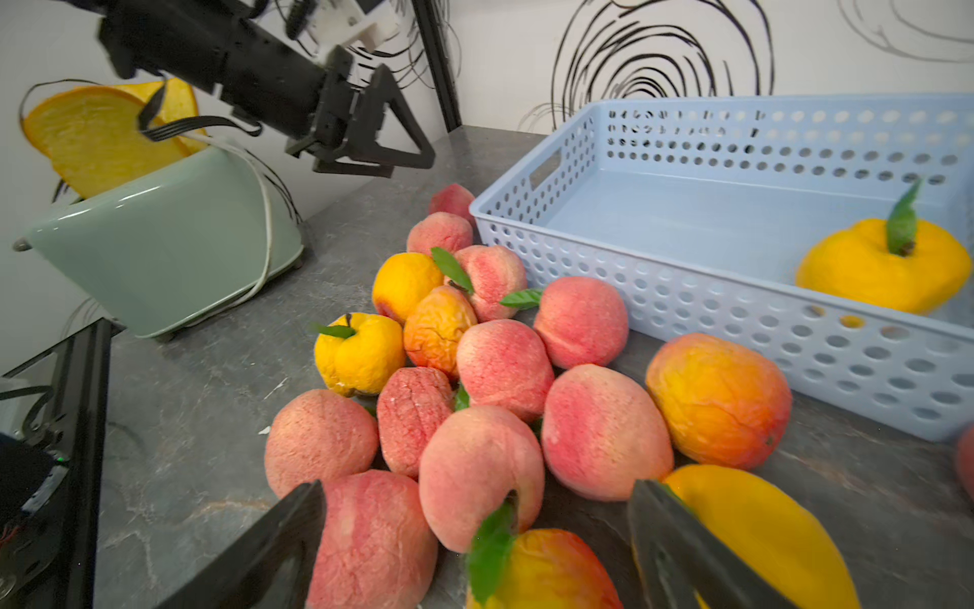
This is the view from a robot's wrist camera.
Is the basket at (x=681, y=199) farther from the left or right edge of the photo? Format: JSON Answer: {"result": "left"}
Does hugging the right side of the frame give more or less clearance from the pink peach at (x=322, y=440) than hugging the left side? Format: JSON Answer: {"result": "more"}
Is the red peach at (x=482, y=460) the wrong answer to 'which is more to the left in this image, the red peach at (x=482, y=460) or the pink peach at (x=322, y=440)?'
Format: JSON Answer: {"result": "yes"}
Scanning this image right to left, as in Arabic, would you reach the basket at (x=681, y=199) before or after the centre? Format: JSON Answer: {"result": "before"}
